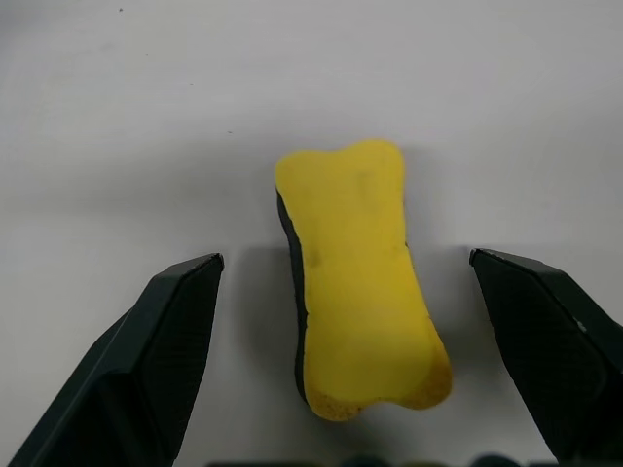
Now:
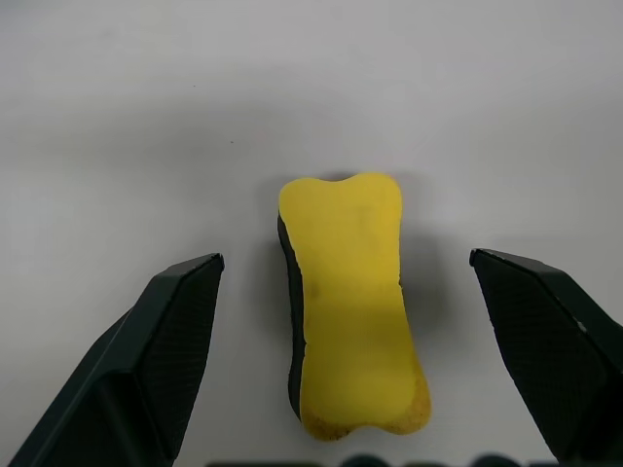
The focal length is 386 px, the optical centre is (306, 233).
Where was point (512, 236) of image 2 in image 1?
[529, 205]
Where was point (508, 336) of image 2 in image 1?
on the gripper
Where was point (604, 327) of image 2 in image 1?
on the gripper
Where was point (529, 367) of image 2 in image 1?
on the gripper
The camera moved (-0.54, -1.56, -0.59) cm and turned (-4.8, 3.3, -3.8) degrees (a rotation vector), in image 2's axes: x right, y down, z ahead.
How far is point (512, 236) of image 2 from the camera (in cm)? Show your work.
Match in image 1: (529, 205)
Lens distortion: small
Without the rotation = (529, 205) rotated by (4.8, -3.3, 3.8) degrees = (504, 187)
Parallax in y = 187 - 236 = -49 px
Pixels from centre = 187 - 233 = -46 px
Depth = (focal length * move down - pixels from centre * move ahead) / parallax = (386 * (-1.56) - (-46) * (-0.59)) / (-49) = (-602.16 - 27.14) / (-49) = -629.3 / (-49) = 12.8 cm
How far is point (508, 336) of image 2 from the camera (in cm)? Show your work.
Match in image 1: it moves with the camera, so can't triangulate
Depth: about 8.6 cm
